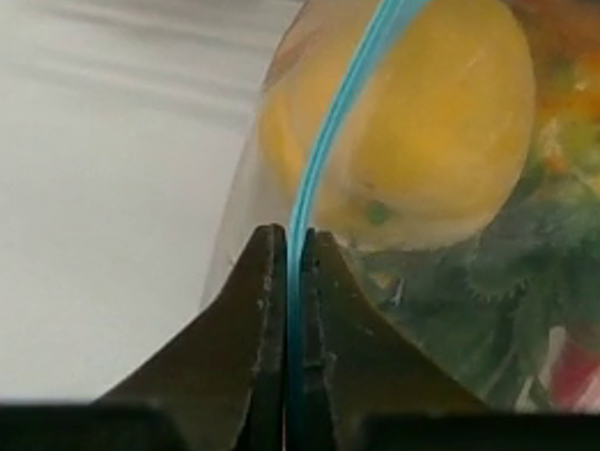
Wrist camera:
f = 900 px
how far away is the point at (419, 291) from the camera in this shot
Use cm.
Roughly 19.6cm from the viewpoint.

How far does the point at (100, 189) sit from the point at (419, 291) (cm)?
About 31.9cm apart.

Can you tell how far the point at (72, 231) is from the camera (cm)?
Looks like 48.1cm.

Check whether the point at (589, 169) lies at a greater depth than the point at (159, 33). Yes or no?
no

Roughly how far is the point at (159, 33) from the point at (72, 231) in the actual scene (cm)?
They're about 12.1cm apart.

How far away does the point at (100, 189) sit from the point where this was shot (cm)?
It's 48.4cm away.

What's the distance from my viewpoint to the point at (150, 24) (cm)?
Somewhere near 50.9cm.

